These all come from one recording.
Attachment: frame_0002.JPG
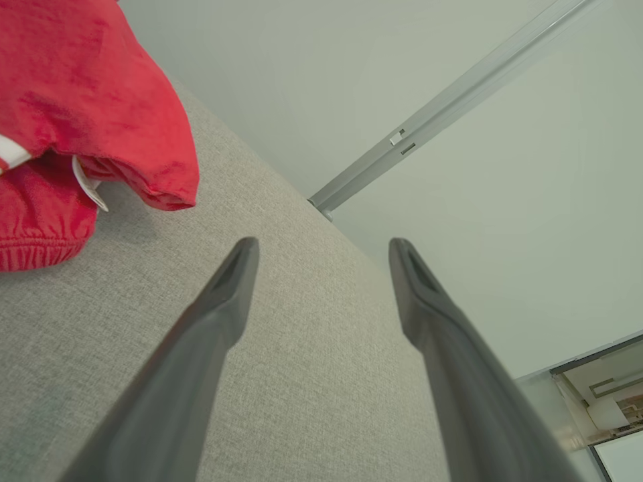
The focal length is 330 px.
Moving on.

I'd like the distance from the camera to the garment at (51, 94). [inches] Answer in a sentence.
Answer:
The garment at (51, 94) sits about 5.3 inches away.
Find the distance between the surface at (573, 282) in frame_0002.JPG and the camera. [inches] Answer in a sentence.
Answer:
Its depth is about 36.0 inches.
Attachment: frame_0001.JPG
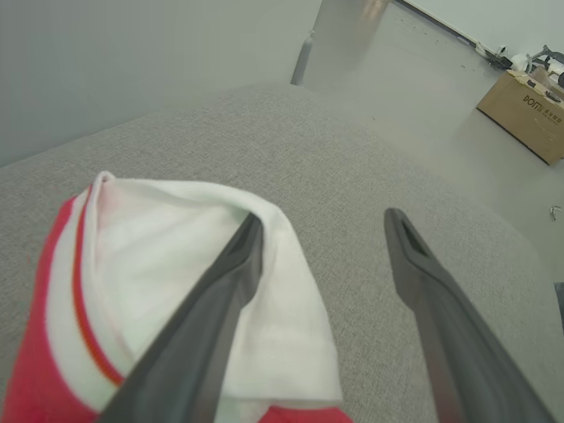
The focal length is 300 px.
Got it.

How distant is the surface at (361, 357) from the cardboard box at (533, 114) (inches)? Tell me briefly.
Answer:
Straight line: 73.2 inches.
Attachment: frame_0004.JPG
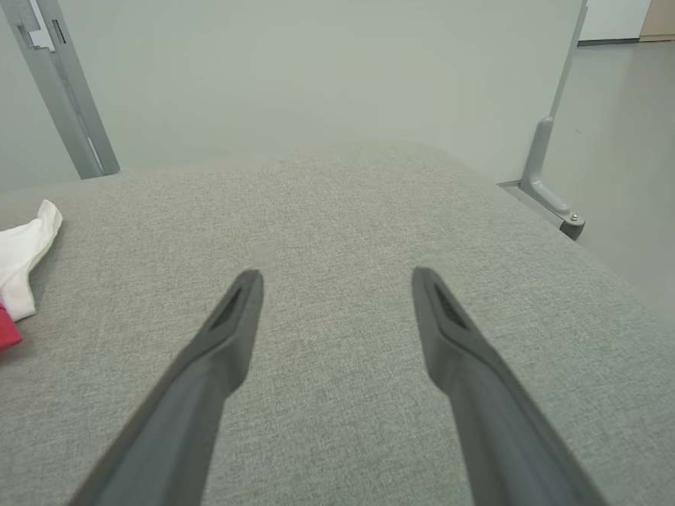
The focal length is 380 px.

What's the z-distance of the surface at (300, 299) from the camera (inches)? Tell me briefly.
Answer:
Somewhere near 9.5 inches.
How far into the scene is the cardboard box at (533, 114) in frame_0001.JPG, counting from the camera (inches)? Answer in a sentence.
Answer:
It's 54.4 inches away.
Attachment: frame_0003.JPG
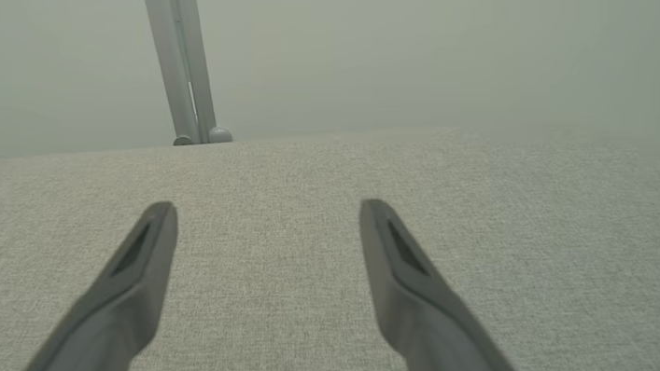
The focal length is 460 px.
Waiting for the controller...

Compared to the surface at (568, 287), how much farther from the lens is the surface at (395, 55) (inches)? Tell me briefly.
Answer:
Something like 17.4 inches.
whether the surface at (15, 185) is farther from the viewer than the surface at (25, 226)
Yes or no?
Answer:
Yes.
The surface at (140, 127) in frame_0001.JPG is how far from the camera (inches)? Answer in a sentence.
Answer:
I'd say 11.7 inches.
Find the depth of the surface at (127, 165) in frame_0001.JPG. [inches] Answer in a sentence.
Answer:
I'd estimate 10.0 inches.
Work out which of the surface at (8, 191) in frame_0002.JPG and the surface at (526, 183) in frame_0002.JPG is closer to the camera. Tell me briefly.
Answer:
Going with the surface at (8, 191) in frame_0002.JPG.
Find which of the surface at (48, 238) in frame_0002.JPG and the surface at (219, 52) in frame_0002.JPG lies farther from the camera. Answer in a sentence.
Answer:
The surface at (219, 52) in frame_0002.JPG is the farther one.
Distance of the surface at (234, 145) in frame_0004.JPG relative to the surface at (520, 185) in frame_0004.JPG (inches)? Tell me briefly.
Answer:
Straight line: 29.9 inches.
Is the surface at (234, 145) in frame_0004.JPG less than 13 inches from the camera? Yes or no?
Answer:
No.
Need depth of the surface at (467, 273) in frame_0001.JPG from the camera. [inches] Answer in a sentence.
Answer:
That's 11.7 inches.
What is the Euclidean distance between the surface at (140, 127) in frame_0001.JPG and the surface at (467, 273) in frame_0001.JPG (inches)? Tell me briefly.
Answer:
About 14.5 inches.
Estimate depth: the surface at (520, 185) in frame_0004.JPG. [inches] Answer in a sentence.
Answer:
It's 40.4 inches away.
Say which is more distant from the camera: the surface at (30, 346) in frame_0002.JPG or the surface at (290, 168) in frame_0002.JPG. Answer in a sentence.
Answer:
The surface at (290, 168) in frame_0002.JPG is the farther one.
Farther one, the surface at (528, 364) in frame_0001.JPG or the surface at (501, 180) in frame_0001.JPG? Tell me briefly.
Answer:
Probably the surface at (501, 180) in frame_0001.JPG.
